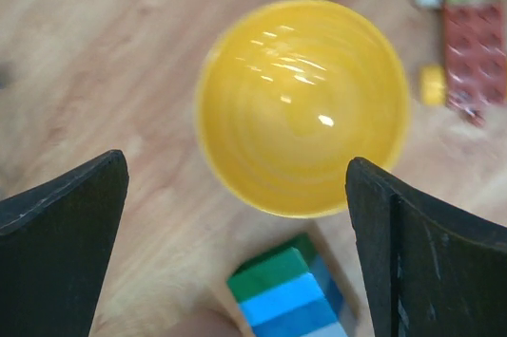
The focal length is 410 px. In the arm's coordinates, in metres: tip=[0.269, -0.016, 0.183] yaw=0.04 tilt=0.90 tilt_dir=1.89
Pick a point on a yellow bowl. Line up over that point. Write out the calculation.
Yellow bowl: at (303, 89)
Spot straight below the gripper: (302, 137)
Offset right in the image: about 0.001 m
Offset up in the image: about 0.029 m
Image right, in the arm's axes = (cos(yaw), sin(yaw)) = (cos(0.04), sin(0.04)) = (0.999, 0.040)
Image up, in the arm's axes = (-sin(yaw), cos(yaw)) = (-0.040, 0.999)
Move = offset right * image right + offset up * image up = 0.001 * (0.999, 0.040) + 0.029 * (-0.040, 0.999) = (0.000, 0.029) m
Goal = tip + move = (0.269, -0.016) + (0.000, 0.029) = (0.269, 0.013) m
Distance to move = sqrt(0.000^2 + 0.029^2) = 0.029 m
Lined up to begin with (within 0.02 m)? 0.029 >= 0.02, so no
